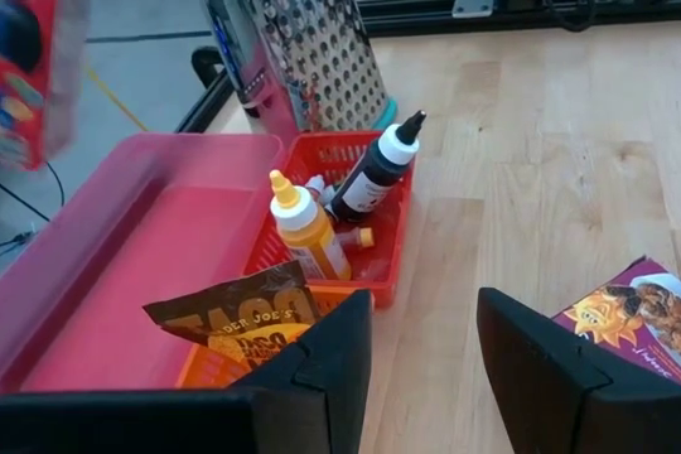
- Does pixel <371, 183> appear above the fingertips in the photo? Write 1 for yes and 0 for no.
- 1.
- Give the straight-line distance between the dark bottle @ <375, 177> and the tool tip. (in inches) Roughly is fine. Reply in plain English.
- The fingertips are 8 inches from the dark bottle @ <375, 177>.
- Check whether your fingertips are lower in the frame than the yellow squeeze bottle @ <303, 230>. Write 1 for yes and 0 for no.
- 1.
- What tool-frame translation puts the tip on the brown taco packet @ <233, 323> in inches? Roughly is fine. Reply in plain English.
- 3 inches to the left, 2 inches down and 3 inches forward in the gripper frame.
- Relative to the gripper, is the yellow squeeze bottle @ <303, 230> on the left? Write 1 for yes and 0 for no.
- 1
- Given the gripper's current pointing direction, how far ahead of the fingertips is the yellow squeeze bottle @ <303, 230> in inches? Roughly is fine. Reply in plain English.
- Estimated 6 inches.
